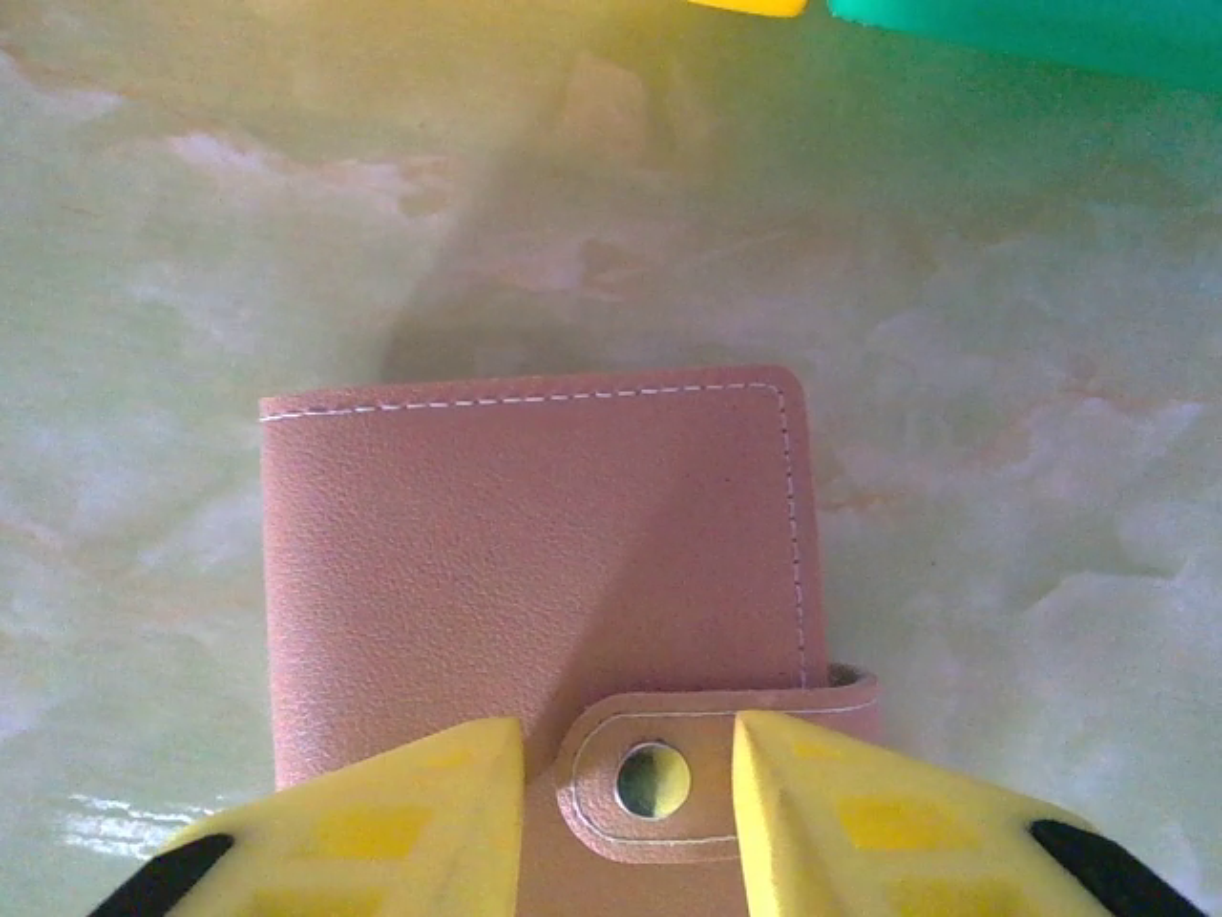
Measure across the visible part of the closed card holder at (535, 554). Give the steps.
Physical size: about 7.1 cm
Opposite edges: (270, 665), (823, 637)
Size in pixels = sqrt((823 - 270)^2 + (665 - 637)^2) = 554 px
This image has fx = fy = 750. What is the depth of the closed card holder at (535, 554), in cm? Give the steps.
Depth = focal length * physical size / size in pixels = 750 * 7.1 / 554 = 9.6 cm
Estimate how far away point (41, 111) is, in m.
0.11
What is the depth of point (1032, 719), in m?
0.12
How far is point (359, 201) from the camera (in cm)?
11.3
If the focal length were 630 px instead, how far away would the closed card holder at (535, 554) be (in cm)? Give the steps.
Depth = focal length * physical size / size in pixels = 630 * 7.1 / 554 = 8.1 cm
